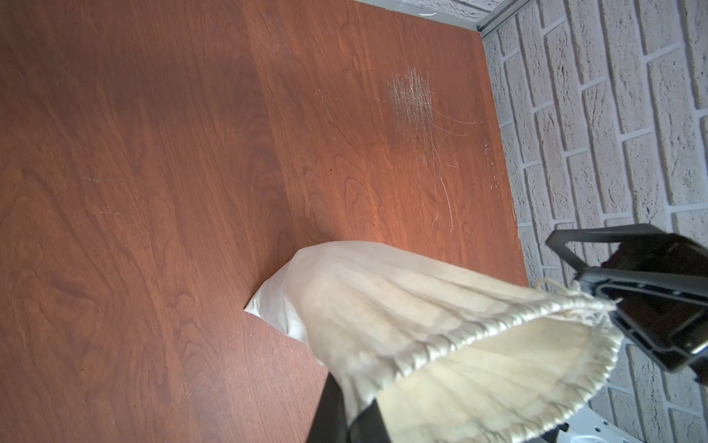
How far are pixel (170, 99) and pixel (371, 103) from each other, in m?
0.31 metres
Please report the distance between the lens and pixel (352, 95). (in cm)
44 centimetres
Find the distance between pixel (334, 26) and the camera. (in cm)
43 centimetres
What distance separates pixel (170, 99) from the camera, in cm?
31 centimetres
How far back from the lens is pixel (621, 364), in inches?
22 inches
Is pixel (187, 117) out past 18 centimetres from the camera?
yes
